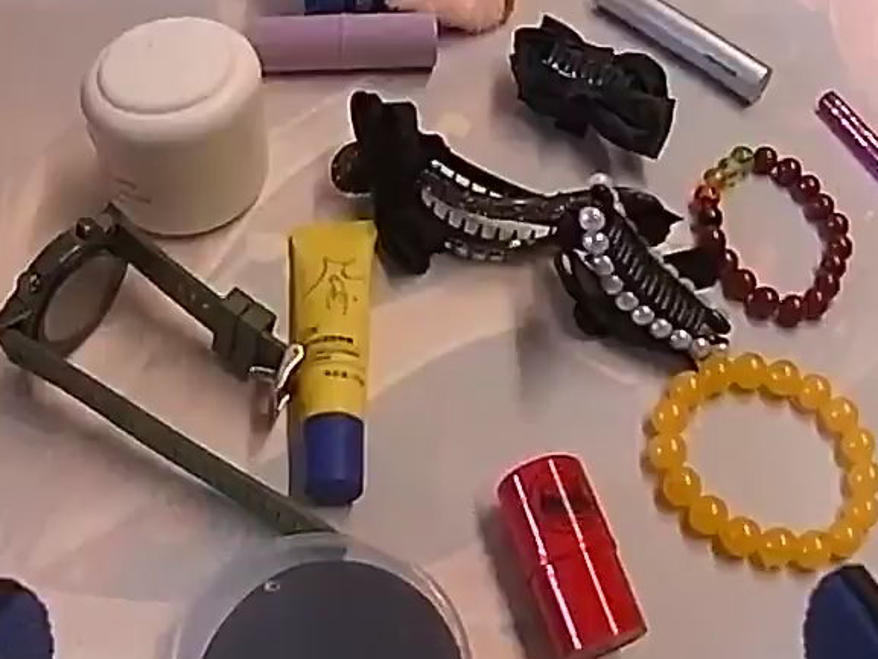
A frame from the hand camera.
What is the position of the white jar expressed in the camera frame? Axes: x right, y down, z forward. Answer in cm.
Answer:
(-8.2, -6.7, 27.0)
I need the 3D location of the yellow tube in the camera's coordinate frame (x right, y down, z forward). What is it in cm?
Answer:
(-3.4, -2.0, 29.8)
